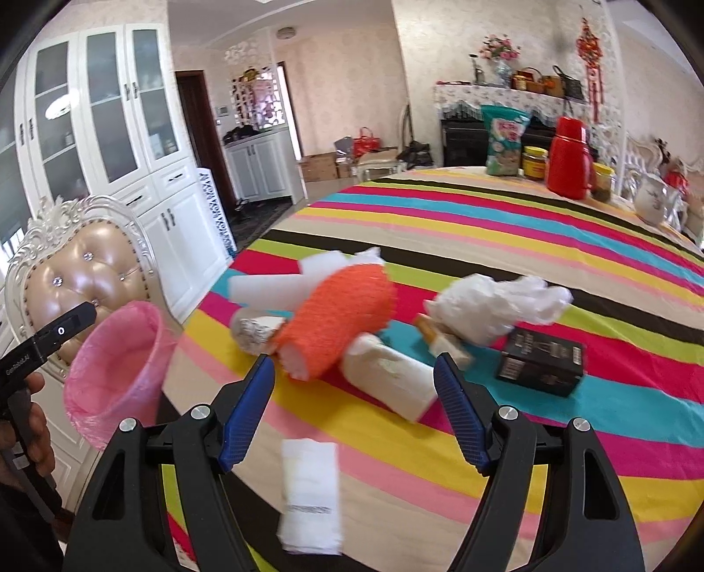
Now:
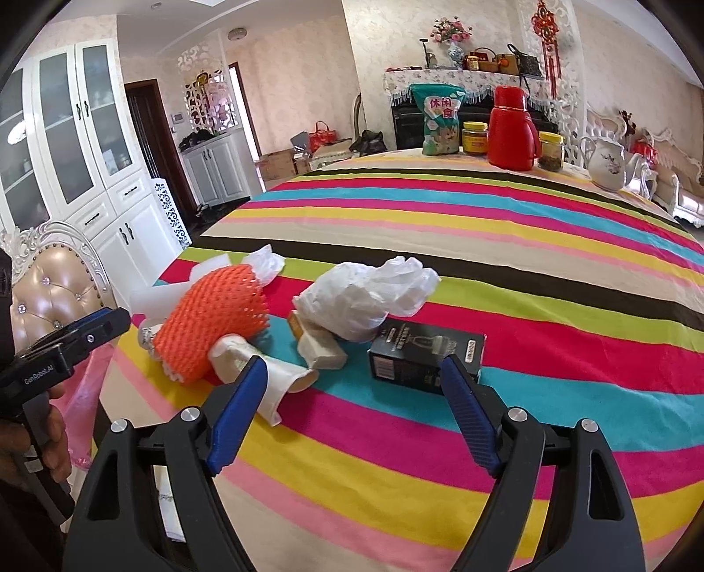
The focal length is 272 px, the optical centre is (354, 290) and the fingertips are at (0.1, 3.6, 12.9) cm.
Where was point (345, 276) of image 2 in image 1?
[486, 286]
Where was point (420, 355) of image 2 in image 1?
[545, 358]
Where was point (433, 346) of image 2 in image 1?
[551, 351]
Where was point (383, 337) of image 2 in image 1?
[513, 342]
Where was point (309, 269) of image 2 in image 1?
[412, 275]
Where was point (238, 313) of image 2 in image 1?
[377, 312]
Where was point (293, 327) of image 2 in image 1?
[423, 329]
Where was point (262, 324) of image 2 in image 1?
[385, 325]
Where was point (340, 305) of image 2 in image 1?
[484, 312]
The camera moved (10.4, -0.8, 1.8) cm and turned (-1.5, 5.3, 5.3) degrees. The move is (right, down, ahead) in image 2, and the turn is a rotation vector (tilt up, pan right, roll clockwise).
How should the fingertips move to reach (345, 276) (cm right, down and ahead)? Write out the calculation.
Match in image 1: (486, 286)
Lens distortion: too large to triangulate
Depth ≈ 21.8 cm
Right of the camera = (x − centre x) × depth ÷ focal length = (345 − 354) × 21.8 ÷ 272 = -0.7 cm
Down from the camera = (y − centre y) × depth ÷ focal length = (276 − 290) × 21.8 ÷ 272 = -1.1 cm
Offset = (right, down, depth) − fingertips = (-0.7, -1.1, 21.8) − (0.1, 3.6, 12.9) = (-0.8, -4.7, 8.9) cm
Between the fingers? no
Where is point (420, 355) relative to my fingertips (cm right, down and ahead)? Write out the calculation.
Match in image 1: (545, 358)
Lens distortion: too large to triangulate
Depth ≈ 18.8 cm
Right of the camera ≈ 4.8 cm
Down from the camera ≈ 4.6 cm
Offset = (right, down, depth) − fingertips = (4.8, 4.6, 18.8) − (0.1, 3.6, 12.9) = (4.7, 1.0, 5.9) cm
Between the fingers? no
